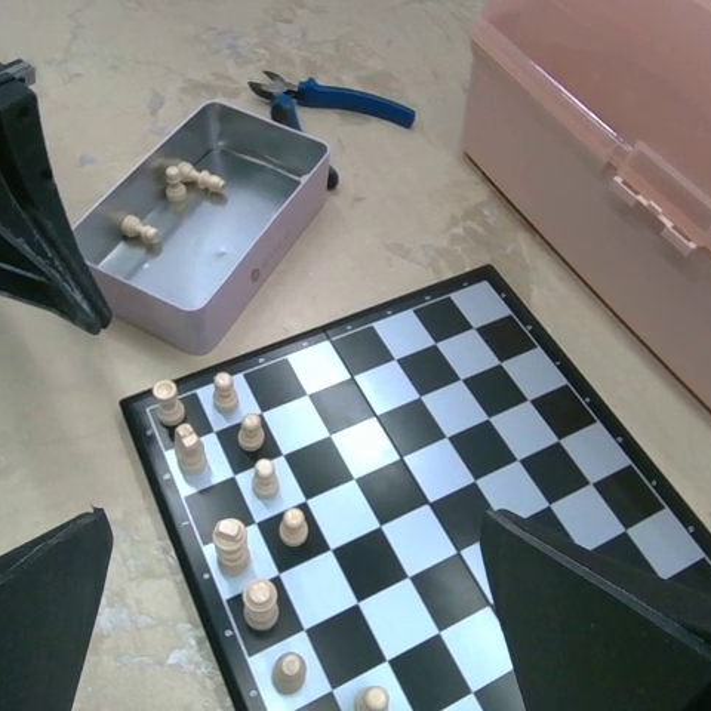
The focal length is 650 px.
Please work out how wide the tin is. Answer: About 131 mm.
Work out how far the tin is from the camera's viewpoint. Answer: About 432 mm.
